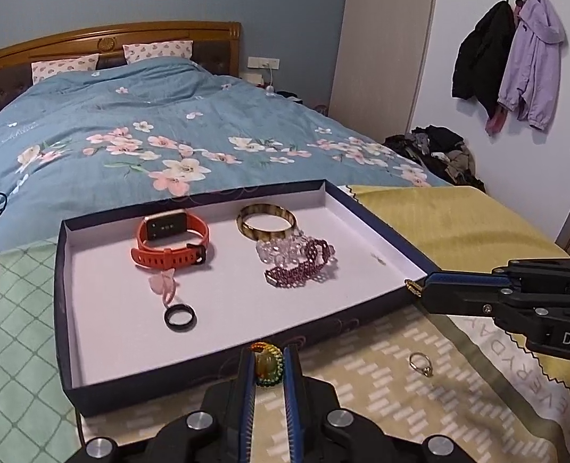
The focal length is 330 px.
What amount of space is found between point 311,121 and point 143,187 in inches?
32.89

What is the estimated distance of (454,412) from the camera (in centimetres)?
17.9

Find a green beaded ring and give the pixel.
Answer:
(270, 364)

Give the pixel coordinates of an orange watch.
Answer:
(171, 244)

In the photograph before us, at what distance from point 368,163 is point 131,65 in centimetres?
155.8

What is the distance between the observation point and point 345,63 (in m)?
2.408

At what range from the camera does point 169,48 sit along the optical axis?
5.586ft

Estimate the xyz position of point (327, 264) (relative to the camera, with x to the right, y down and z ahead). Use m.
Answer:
(0.039, 0.030, 0.299)

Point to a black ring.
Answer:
[177, 316]

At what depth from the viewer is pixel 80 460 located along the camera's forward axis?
0.167 feet

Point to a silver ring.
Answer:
(421,364)

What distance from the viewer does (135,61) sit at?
1.650 meters

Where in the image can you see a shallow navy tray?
[72, 335]

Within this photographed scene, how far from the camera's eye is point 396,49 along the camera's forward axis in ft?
6.303

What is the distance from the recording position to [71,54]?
4.975 feet

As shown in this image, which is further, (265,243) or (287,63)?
(287,63)

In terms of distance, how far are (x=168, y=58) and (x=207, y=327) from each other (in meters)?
1.941

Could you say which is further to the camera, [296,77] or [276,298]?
[296,77]

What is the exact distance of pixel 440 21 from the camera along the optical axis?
61.17 inches

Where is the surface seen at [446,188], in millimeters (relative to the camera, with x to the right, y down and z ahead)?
(293, -85, 543)

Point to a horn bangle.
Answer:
(266, 223)

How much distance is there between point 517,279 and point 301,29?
2.634 meters

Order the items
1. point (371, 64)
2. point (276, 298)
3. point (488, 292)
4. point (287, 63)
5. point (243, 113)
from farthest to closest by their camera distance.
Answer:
point (287, 63) > point (371, 64) > point (243, 113) > point (276, 298) > point (488, 292)
